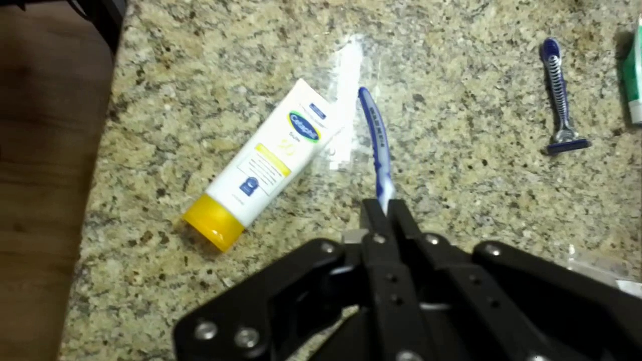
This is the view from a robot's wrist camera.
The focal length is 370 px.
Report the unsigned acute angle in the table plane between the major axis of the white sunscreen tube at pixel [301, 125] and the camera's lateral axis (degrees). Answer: 51°
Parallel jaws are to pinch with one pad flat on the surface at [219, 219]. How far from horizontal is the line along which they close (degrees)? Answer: 83°
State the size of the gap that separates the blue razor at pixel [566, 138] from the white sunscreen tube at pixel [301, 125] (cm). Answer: 22.4 centimetres
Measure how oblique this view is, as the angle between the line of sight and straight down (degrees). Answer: 14°
